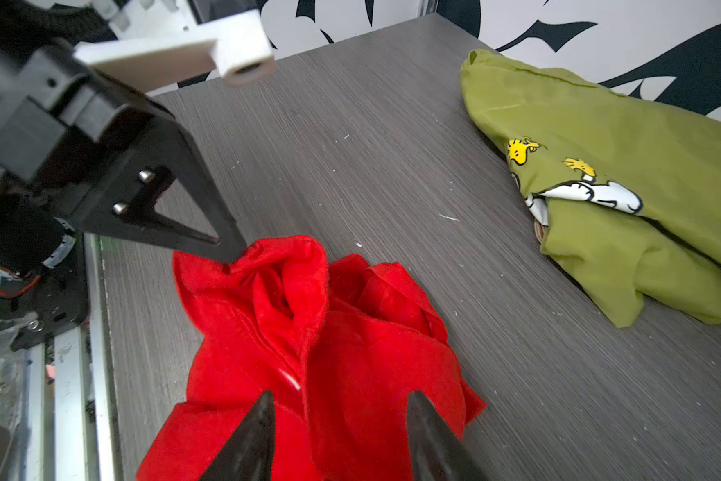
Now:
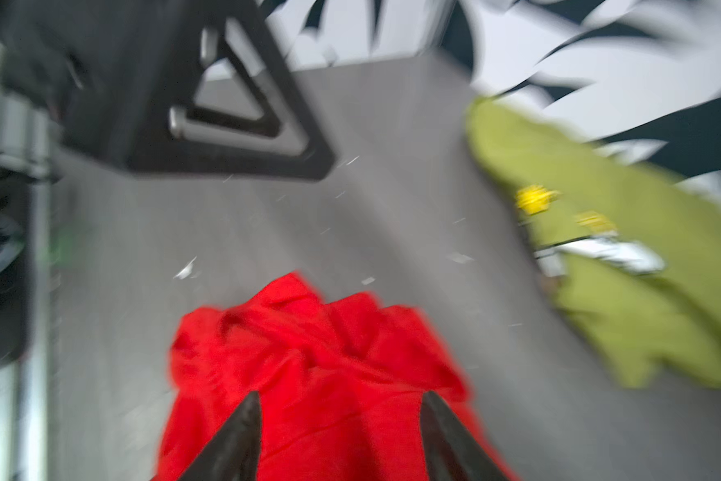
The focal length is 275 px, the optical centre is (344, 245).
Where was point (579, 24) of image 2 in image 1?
out of view
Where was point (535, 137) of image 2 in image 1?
[525, 90]
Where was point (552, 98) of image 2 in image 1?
[554, 47]
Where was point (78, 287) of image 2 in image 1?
[118, 265]
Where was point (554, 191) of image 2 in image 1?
[538, 141]
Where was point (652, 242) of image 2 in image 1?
[635, 181]
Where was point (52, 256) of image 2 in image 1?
[98, 246]
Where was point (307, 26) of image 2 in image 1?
[299, 13]
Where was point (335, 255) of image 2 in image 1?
[331, 223]
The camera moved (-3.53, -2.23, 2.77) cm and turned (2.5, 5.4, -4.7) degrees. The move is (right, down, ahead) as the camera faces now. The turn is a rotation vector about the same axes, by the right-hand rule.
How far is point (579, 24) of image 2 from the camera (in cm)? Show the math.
Match in image 1: out of view, so can't triangulate
Estimated depth ≈ 44.6 cm
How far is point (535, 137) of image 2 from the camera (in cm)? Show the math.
Match in image 1: (525, 90)
Lens distortion: small, but non-square pixels can throw off triangulation
Estimated depth ≈ 35.9 cm
